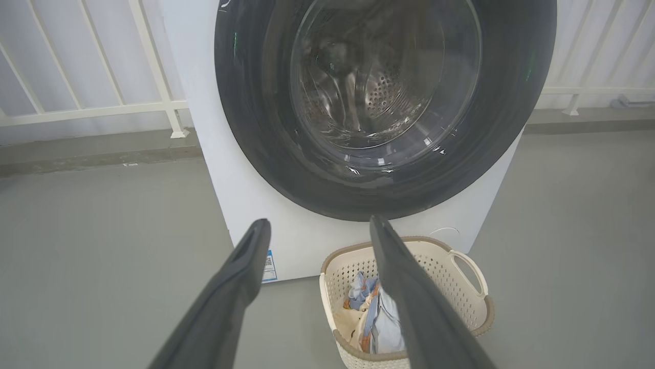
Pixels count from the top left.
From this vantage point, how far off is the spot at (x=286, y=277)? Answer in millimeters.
The camera is 582 mm from the spot at (x=286, y=277).
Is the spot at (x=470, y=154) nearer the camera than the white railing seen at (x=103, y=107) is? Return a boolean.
True
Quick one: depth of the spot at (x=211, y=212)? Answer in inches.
That's 32.4 in.
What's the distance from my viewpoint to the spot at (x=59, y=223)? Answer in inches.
31.1 in, roughly.
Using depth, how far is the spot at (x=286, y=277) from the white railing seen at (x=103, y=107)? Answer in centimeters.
113.2 cm
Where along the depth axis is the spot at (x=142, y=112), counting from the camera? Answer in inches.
Looks like 44.7 in.
